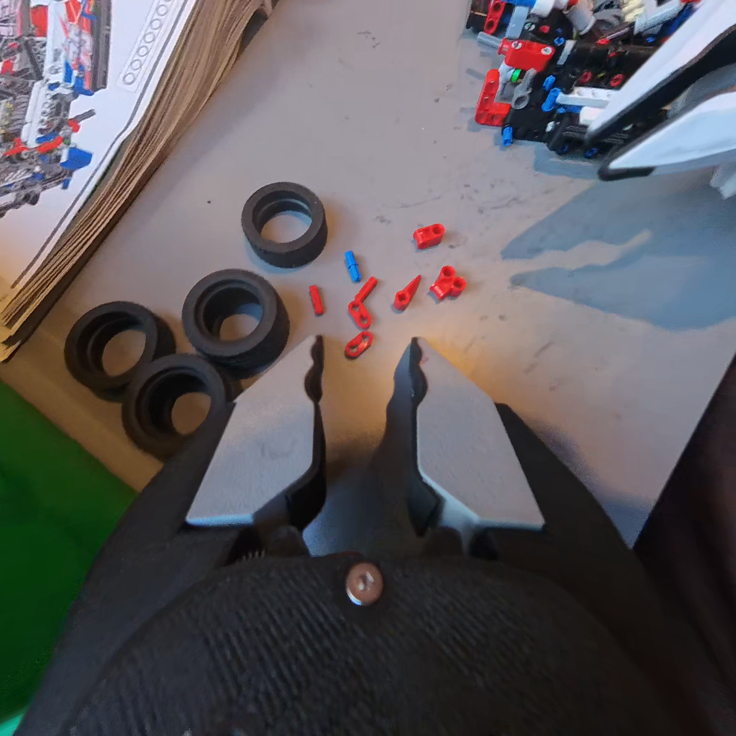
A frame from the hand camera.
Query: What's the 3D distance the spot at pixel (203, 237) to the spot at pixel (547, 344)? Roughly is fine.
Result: Straight line: 19cm.
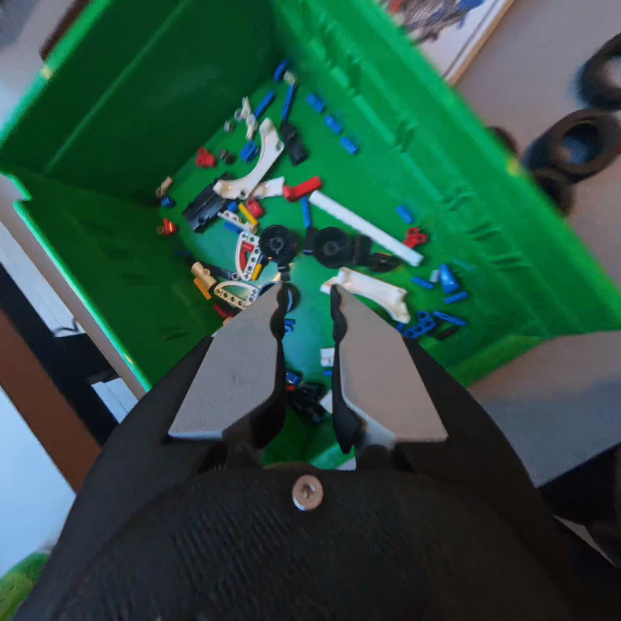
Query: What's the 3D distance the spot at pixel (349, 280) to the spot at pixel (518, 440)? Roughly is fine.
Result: Straight line: 19cm.
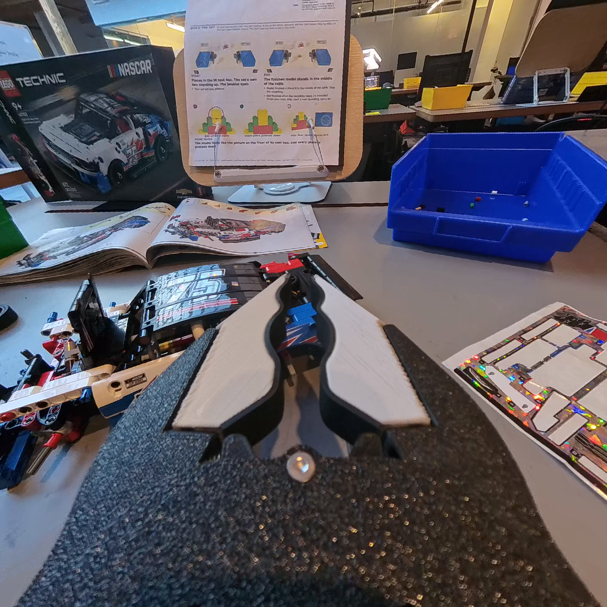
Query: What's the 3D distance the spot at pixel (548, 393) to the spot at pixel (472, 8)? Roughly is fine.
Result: Straight line: 722cm.
